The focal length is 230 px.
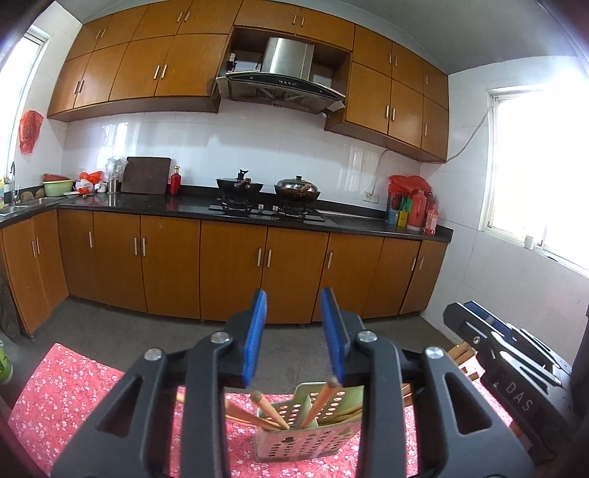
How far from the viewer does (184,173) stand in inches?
62.38

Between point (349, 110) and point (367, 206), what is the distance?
922mm

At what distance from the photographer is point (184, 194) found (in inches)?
62.93

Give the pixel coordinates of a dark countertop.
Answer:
[183, 204]

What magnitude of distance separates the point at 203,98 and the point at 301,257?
48.32 inches

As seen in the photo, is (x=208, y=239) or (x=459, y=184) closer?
(x=208, y=239)

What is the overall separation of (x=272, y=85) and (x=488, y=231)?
1916 millimetres

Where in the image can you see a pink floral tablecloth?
(73, 397)

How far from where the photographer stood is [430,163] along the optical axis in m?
1.900

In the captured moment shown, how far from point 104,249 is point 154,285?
0.418 metres

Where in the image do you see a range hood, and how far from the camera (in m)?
(283, 84), 1.183 m

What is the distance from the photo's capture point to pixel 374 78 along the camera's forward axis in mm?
1340

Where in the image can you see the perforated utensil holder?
(305, 441)

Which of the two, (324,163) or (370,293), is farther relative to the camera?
(324,163)

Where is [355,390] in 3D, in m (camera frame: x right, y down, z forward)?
(0.077, 0.190, 0.233)

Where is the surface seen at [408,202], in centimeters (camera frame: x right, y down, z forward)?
(103.7, -33.9, 184.7)

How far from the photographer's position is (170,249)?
1175mm

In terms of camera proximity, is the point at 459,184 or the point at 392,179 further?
the point at 392,179

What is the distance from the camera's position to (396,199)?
1.922 m

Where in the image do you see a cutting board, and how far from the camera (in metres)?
[146,176], 1.451 metres

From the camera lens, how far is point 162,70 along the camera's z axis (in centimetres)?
100.1

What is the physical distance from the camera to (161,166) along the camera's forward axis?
1.476 m
